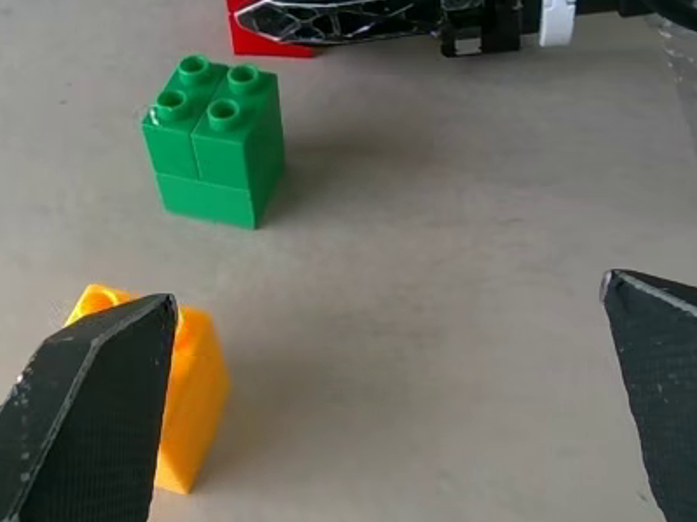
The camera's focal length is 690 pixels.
The spot at pixel 65,460 has a depth from the camera of 0.07 m.
From where the picture was taken, the spot at pixel 18,442 is about 0.06 m away.
Of the spot at pixel 58,11 and the spot at pixel 463,473, the one in front from the camera's view is the spot at pixel 463,473.
Looking through the camera, the spot at pixel 605,149 is about 0.24 m away.
The distance from the camera to the spot at pixel 675,103 is 0.25 m.
The image puts the spot at pixel 596,266 at a depth of 0.21 m.
The distance separating the spot at pixel 58,11 and the spot at pixel 18,442 is roughly 0.27 m.
